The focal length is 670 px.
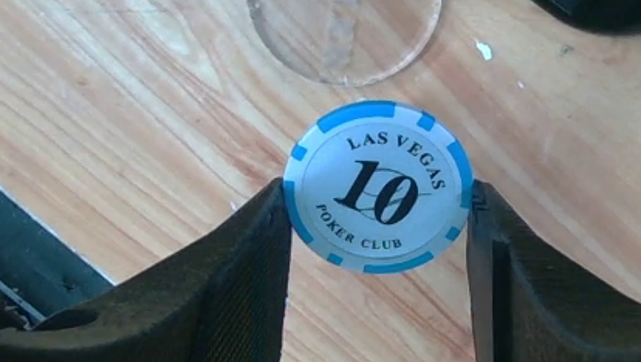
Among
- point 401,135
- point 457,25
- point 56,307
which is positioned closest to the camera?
point 401,135

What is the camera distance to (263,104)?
0.210m

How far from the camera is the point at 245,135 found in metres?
0.213

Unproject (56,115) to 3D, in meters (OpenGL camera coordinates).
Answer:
(-0.080, 0.021, -0.216)

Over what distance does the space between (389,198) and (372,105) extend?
0.79 inches

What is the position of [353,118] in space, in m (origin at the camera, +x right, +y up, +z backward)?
(0.007, 0.012, -0.131)

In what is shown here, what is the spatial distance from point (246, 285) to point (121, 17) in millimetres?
135

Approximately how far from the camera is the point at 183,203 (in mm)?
220

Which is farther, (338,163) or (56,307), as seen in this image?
(56,307)

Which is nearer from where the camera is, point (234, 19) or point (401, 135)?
point (401, 135)

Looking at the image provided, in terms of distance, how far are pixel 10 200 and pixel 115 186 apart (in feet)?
0.164

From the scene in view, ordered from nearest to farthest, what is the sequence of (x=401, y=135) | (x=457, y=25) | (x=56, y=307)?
(x=401, y=135) → (x=457, y=25) → (x=56, y=307)

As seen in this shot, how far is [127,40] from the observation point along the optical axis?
0.208 meters

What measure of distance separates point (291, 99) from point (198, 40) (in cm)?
3.3

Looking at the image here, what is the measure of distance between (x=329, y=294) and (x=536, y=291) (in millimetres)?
145

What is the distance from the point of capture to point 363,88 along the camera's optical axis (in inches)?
8.10

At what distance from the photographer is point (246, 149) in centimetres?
21.4

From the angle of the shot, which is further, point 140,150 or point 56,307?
point 56,307

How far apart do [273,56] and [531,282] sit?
5.36 inches

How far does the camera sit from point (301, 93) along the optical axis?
20.8 cm

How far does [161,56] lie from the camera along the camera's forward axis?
209 mm

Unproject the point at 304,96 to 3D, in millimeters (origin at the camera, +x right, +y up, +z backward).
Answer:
(-4, 26, -208)

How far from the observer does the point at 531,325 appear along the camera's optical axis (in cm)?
7.2
